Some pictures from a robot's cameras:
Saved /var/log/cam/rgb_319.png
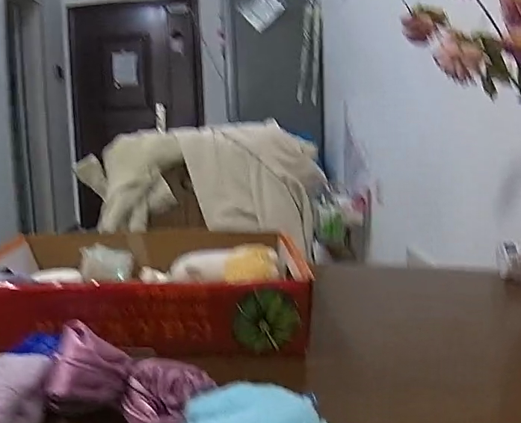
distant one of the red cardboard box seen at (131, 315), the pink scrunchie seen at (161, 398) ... The red cardboard box.
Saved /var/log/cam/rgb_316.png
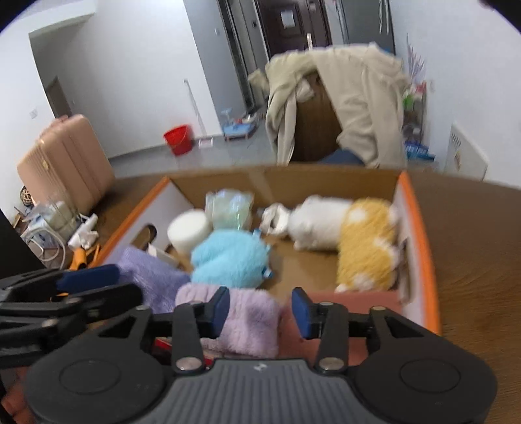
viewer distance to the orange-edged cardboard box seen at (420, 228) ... 18 centimetres.
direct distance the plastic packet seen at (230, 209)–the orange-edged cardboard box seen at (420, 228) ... 21 centimetres.
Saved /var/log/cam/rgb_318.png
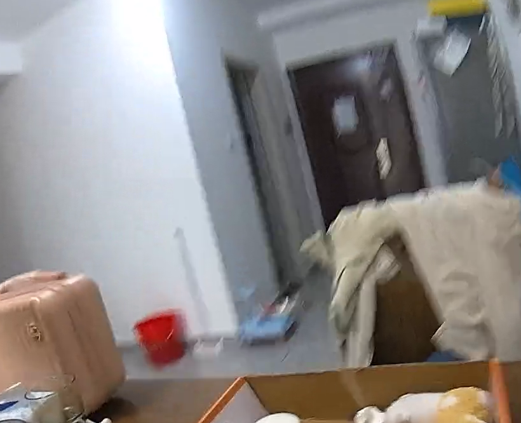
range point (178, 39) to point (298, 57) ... 205 centimetres.
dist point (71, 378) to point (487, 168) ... 278 centimetres.
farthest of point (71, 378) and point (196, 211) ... Point (196, 211).
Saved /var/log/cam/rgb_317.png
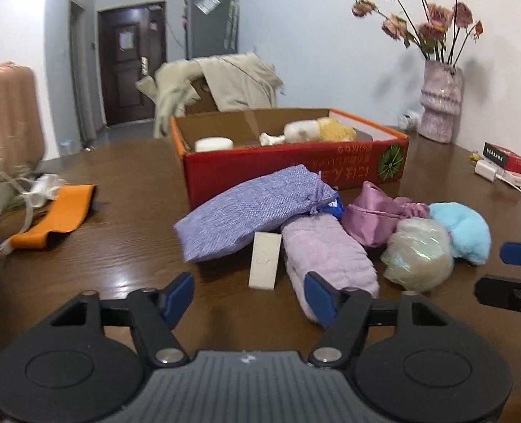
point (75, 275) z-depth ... 20 centimetres.
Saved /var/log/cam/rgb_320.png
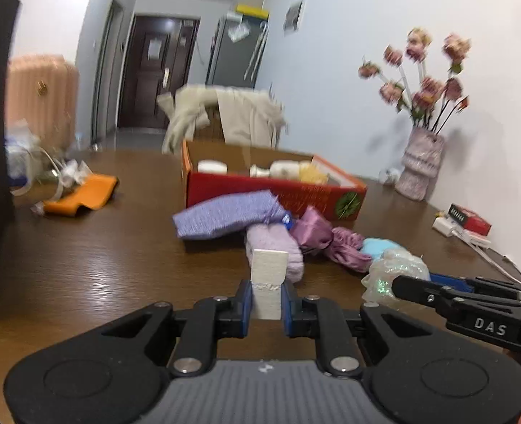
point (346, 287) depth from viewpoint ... 31 centimetres.
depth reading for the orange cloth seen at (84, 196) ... 37 centimetres.
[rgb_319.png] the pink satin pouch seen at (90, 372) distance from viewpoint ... 34 centimetres.
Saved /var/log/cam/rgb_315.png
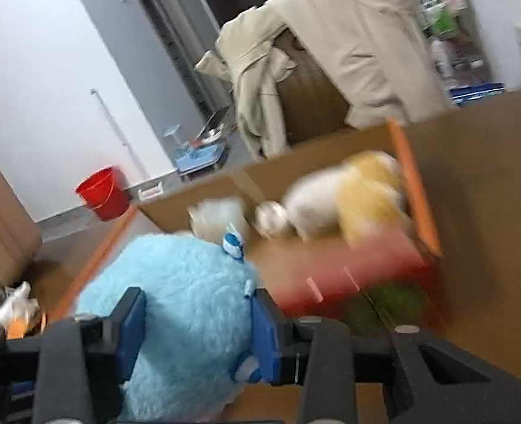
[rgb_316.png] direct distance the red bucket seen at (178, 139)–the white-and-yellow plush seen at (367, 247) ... 285 centimetres.
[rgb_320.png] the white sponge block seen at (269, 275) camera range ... 15 centimetres.
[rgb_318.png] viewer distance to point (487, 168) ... 277 centimetres.
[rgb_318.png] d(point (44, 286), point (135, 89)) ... 255 centimetres.
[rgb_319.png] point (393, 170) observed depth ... 188 centimetres.
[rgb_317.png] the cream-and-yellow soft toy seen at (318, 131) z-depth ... 47 centimetres.
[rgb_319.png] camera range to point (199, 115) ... 492 centimetres.
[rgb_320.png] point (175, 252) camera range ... 31 centimetres.
